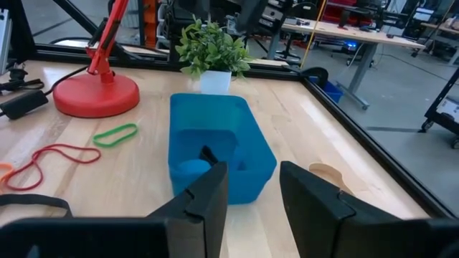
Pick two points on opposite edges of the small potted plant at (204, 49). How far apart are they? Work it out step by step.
Actual span ~ 13.1 cm
Edge pixels: (182, 29), (231, 74)
Apparent span = sqrt((231 - 182)**2 + (74 - 29)**2) = 67 px
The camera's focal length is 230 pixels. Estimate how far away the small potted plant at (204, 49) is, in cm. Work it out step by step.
Depth = focal length * actual span / apparent span = 230 * 13.1 / 67 = 45.0 cm
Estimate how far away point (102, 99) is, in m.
0.41
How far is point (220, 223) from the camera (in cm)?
8.3
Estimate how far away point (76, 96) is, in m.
0.41
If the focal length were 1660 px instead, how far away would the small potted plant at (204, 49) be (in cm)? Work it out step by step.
Depth = focal length * actual span / apparent span = 1660 * 13.1 / 67 = 324.6 cm
